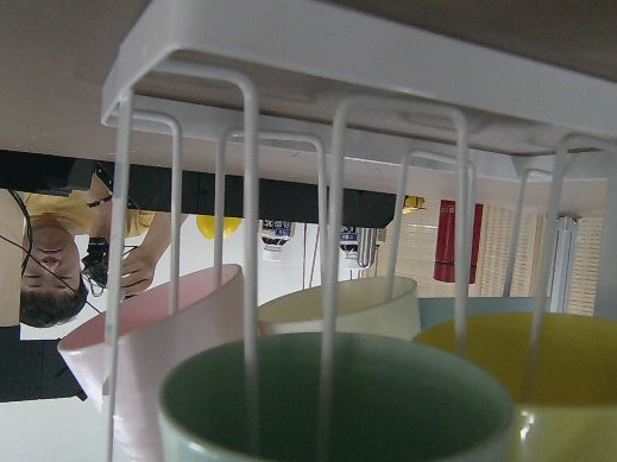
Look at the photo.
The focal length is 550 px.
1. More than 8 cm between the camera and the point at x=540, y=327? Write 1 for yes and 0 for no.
1
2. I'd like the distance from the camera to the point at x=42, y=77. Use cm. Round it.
The estimated depth of the point at x=42, y=77 from the camera is 20 cm.
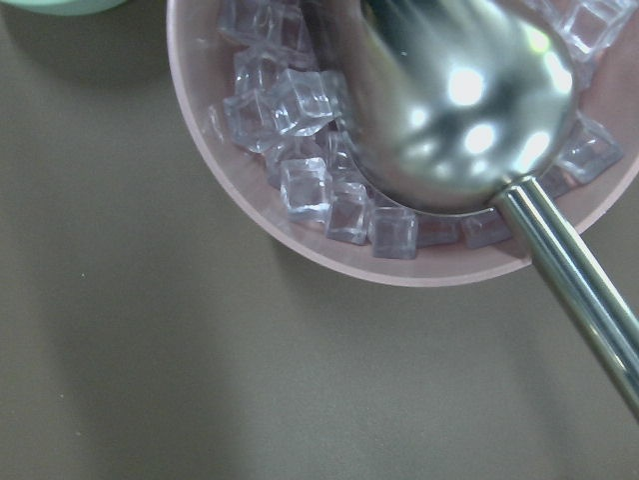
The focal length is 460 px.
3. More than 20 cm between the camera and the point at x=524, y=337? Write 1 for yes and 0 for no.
1
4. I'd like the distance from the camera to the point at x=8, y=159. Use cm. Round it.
The estimated depth of the point at x=8, y=159 from the camera is 28 cm.
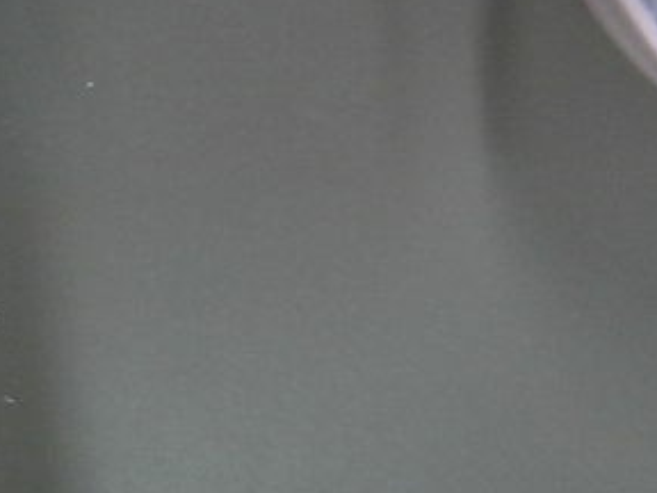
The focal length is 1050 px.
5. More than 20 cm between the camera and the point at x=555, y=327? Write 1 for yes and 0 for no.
1
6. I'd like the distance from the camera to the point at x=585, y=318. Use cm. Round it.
The estimated depth of the point at x=585, y=318 from the camera is 33 cm.
